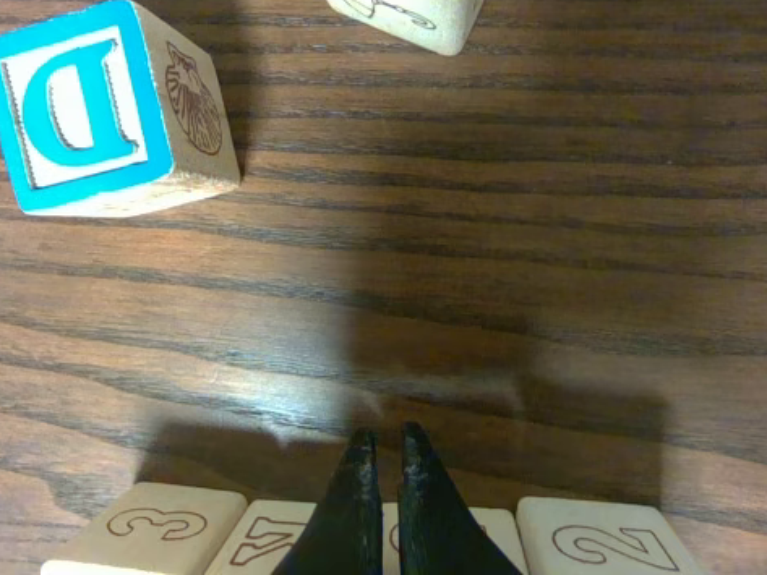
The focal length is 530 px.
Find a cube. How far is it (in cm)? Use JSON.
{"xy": [102, 86], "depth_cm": 8.6}
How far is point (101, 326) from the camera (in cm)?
12.3
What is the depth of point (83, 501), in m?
0.13
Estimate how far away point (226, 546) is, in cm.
10.4
